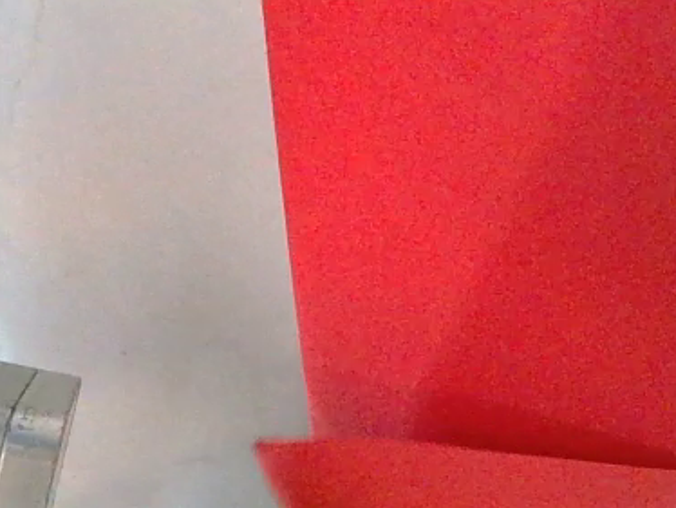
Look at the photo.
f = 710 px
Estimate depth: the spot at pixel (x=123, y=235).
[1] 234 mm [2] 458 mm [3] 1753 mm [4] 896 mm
1
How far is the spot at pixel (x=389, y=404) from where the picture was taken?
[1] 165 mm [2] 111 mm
1
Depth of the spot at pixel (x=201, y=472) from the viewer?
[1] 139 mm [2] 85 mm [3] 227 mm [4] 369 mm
3
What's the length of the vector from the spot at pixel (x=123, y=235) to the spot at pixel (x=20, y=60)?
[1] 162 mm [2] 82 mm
2
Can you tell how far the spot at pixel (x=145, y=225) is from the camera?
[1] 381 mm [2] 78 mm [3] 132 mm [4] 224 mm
4
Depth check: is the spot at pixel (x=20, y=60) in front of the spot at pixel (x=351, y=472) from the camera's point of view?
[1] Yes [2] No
2
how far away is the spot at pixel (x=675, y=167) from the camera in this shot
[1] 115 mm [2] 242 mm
1
